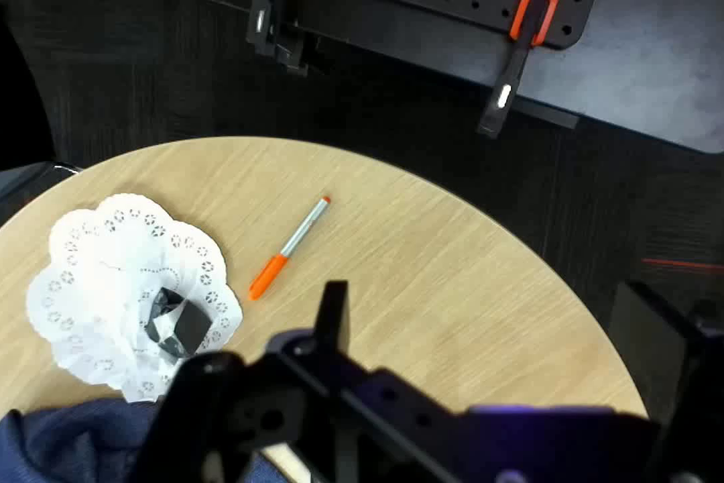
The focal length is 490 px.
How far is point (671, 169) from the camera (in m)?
1.22
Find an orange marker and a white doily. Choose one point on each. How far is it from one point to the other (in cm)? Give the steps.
Orange marker: at (288, 248), depth ≈ 50.3 cm
White doily: at (88, 268), depth ≈ 52.4 cm
Gap in the image plane ≈ 21.8 cm
Depth gap = 52.4 − 50.3 = 2.1 cm
Straight-line distance = √(gap in the image plane² + depth gap²) = √(21.8² + 2.1²) = 21.9 cm
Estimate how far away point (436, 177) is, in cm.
129.4
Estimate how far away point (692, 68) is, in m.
0.47
